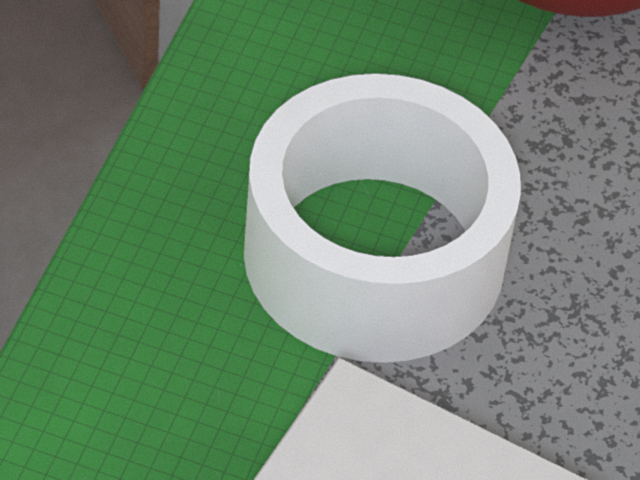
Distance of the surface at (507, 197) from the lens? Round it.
Around 93 cm.
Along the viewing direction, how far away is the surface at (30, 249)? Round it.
That's 203 cm.
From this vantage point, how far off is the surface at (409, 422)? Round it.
It's 87 cm away.
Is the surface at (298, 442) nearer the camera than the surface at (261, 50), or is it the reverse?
The nearer one is the surface at (298, 442).
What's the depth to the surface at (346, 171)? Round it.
The surface at (346, 171) sits about 98 cm away.
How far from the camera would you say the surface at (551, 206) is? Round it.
That's 99 cm.
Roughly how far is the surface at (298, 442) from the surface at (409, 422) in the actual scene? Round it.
~4 cm
